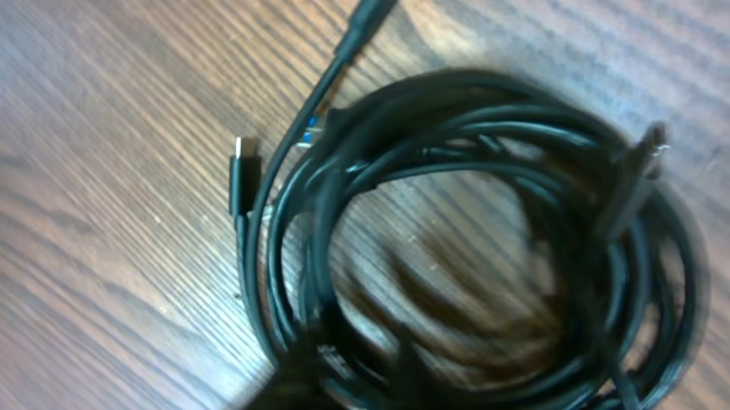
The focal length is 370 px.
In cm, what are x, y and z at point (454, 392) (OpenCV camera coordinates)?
(3.5, 7.1, 13.8)

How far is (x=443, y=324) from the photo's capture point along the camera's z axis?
13.7cm

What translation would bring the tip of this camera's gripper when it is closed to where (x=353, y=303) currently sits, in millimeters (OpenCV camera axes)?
(-3, 4, 49)

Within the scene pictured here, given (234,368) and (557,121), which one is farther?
(234,368)

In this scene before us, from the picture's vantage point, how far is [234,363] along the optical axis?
163 mm

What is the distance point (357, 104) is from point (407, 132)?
21 mm

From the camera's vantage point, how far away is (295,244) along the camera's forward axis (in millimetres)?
146

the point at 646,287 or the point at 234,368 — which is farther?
the point at 234,368

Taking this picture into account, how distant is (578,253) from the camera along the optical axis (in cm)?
11.8

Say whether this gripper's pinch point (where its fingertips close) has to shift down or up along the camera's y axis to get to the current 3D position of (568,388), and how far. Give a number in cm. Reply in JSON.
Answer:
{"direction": "down", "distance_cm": 2.6}

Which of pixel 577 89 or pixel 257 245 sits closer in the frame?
pixel 577 89

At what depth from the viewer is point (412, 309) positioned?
139 mm

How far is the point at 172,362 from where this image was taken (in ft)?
0.563

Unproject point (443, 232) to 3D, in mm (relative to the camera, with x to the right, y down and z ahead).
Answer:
(29, 11, 131)

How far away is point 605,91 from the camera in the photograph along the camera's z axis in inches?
4.43

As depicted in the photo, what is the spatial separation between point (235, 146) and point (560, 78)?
0.386 ft

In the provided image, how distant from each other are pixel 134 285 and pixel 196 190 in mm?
59

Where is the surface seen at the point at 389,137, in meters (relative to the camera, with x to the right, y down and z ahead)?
(0.009, -0.022, 0.123)

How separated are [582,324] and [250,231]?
123 millimetres

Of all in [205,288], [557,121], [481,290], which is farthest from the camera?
[205,288]

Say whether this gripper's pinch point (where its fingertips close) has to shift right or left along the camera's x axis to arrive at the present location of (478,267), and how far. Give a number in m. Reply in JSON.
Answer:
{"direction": "right", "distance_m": 0.041}

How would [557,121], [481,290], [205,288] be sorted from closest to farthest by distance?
[557,121], [481,290], [205,288]

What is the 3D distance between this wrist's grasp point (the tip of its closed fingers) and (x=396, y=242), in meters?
0.048

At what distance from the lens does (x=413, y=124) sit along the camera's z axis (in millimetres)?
121

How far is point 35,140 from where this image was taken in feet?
0.563

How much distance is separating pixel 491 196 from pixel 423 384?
0.252ft

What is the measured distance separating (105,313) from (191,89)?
0.118 meters
